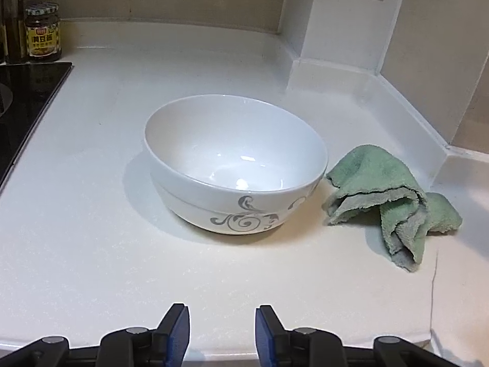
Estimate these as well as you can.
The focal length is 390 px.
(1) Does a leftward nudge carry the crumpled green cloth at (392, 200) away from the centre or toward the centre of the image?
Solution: toward the centre
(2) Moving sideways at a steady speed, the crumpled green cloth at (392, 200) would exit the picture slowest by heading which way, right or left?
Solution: left
